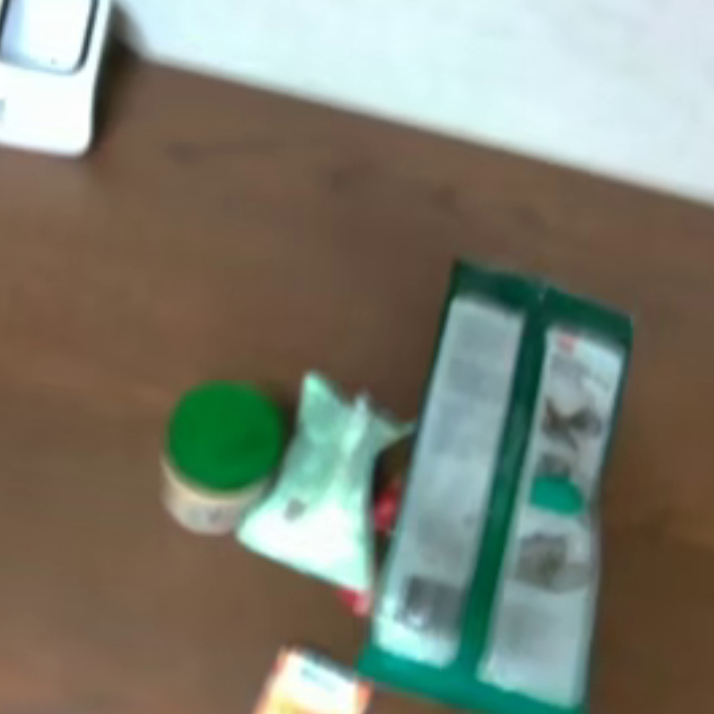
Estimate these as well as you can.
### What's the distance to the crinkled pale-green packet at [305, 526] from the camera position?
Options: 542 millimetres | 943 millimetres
542 millimetres

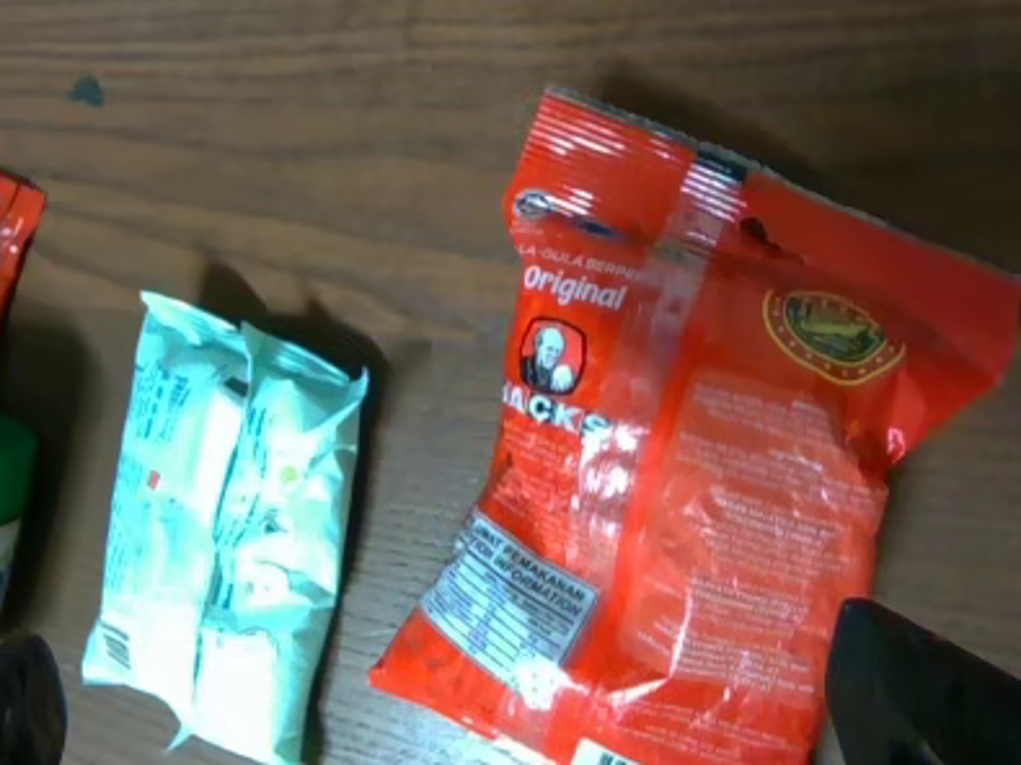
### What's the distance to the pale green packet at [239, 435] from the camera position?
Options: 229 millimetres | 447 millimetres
229 millimetres

